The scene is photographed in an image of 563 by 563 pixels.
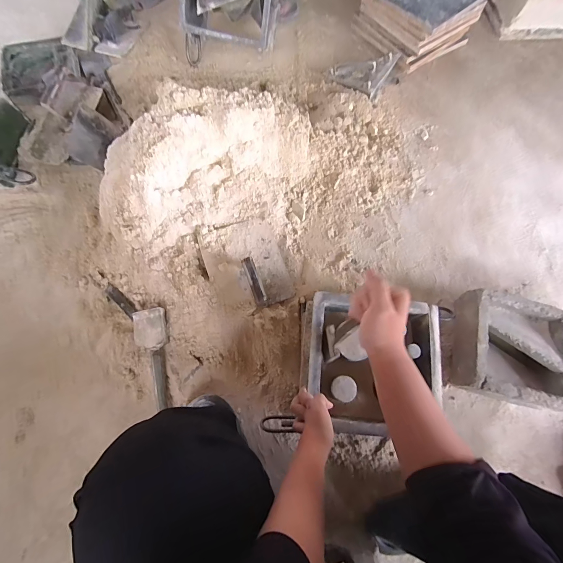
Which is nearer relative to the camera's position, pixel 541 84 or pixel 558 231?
pixel 558 231

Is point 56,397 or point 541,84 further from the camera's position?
point 541,84

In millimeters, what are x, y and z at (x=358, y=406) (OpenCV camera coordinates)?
(145, 236, 589)

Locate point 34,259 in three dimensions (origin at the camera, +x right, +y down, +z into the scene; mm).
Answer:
(-574, -52, 727)

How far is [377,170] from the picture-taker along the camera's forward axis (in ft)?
2.657

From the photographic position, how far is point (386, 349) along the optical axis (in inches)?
13.97

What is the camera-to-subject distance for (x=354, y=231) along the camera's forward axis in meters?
0.776

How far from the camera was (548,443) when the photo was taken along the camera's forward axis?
65.4cm

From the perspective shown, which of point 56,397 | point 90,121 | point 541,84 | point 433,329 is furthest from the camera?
point 541,84

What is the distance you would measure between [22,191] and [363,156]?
84.7cm

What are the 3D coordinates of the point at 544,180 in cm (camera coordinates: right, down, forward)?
(67.8, -26.0, 80.5)

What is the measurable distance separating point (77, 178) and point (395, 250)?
0.815 metres

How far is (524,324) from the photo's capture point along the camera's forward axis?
647 millimetres

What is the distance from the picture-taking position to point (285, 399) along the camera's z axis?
25.54 inches

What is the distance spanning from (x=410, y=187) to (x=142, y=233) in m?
0.660

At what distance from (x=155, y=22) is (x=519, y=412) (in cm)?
140.1

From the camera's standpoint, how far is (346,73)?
87.3 cm

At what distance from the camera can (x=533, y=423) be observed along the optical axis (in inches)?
25.88

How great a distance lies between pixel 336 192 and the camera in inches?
31.01

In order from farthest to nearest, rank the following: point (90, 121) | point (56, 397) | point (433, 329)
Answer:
point (90, 121) > point (56, 397) > point (433, 329)

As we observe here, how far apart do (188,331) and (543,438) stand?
0.779 meters

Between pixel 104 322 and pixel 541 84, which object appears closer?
pixel 104 322

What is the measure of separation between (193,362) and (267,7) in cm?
84.0
